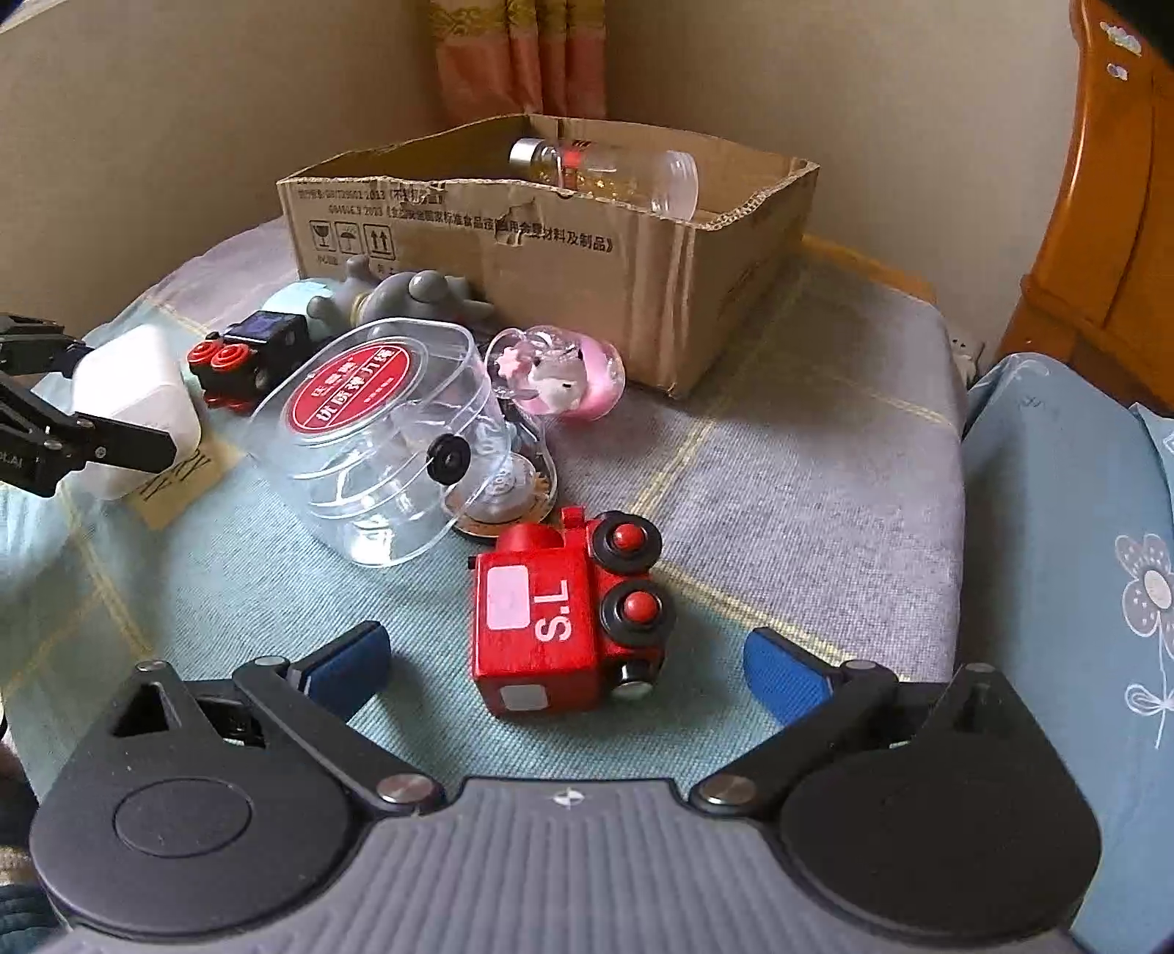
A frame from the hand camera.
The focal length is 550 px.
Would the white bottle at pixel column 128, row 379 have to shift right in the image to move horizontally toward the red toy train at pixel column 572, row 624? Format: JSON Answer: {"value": "yes"}
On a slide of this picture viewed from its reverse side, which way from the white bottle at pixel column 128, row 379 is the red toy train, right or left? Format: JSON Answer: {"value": "left"}
